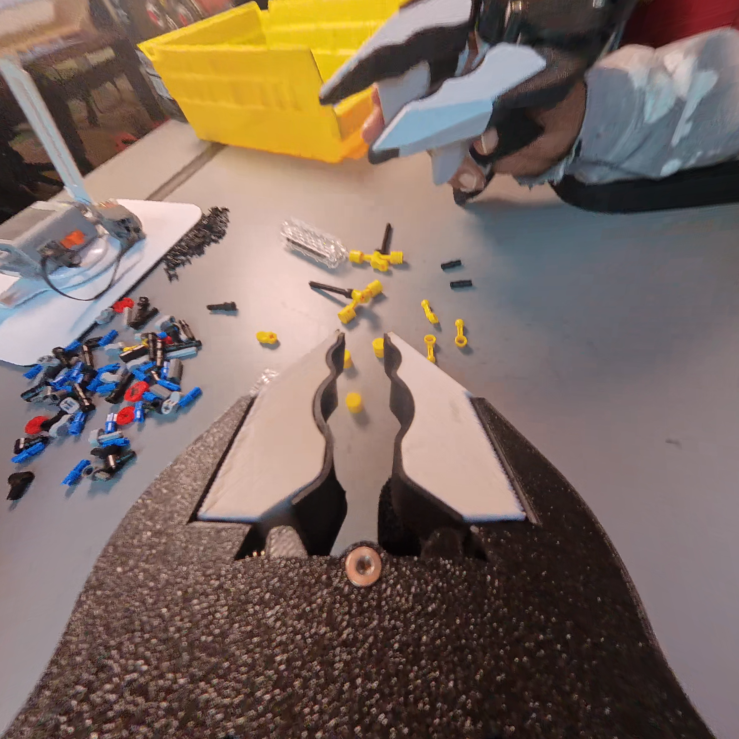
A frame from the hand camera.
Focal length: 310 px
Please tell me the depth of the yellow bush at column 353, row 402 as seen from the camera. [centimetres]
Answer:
Looks like 18.4 centimetres.
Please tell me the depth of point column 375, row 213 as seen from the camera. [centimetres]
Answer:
Looks like 30.8 centimetres.
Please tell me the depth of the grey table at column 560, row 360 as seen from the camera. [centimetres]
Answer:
Looks like 19.5 centimetres.
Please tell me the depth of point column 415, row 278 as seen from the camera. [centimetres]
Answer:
Looks like 25.1 centimetres.
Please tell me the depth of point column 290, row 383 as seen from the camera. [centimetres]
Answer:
Looks like 10.2 centimetres.
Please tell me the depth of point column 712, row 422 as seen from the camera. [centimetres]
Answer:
Looks like 16.4 centimetres.
